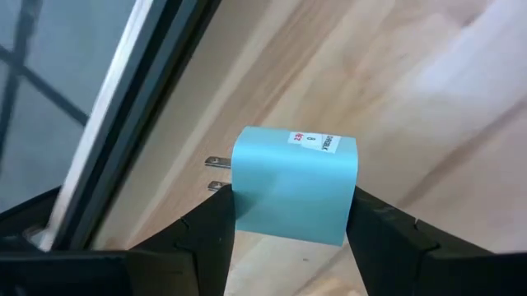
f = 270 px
- The light-blue block — how wide is it in reality?
- 0.042 metres
